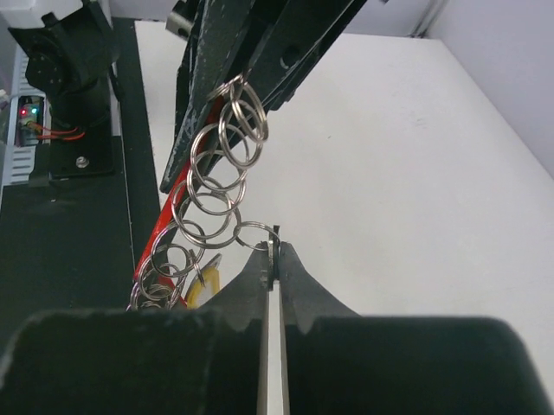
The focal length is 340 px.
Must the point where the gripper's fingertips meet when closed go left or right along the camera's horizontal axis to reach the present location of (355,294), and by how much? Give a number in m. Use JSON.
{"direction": "right", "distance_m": 0.096}

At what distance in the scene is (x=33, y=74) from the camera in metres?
0.35

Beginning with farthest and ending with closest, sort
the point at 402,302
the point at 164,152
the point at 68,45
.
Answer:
the point at 164,152 > the point at 402,302 > the point at 68,45

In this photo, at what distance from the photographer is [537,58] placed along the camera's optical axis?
64.0 cm

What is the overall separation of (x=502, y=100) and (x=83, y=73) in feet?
2.53

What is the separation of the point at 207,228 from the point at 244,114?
0.28m

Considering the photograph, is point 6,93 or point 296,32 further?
point 6,93

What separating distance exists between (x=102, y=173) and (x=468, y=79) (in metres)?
0.79

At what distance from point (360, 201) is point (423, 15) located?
2.176 feet

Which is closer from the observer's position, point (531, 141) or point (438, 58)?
point (531, 141)

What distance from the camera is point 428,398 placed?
0.03 m

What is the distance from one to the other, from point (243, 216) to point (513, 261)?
410 millimetres

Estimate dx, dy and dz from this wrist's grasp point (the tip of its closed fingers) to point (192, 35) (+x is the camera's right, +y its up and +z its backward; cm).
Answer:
(-4.2, 10.8, -2.1)

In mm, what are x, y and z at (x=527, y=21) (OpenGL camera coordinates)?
(483, 370, -649)

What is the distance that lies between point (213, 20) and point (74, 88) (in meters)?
0.31

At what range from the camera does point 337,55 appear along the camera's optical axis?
0.69 meters

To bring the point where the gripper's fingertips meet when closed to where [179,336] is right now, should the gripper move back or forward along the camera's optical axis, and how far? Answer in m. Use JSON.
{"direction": "back", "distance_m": 0.117}

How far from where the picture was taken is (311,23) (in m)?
0.13

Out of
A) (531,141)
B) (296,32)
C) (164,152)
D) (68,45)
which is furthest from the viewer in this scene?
(531,141)

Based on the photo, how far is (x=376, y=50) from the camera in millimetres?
739

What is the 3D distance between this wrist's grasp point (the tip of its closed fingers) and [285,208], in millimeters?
306

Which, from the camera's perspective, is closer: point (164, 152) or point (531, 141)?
point (164, 152)

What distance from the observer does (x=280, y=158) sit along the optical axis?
1.639 ft

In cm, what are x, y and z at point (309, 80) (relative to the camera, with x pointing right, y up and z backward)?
(5.8, 24.1, -61.9)

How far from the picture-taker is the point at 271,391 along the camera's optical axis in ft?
1.10

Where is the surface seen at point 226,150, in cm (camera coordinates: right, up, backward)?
(-2.3, 2.7, -14.7)

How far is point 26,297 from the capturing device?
0.32 meters
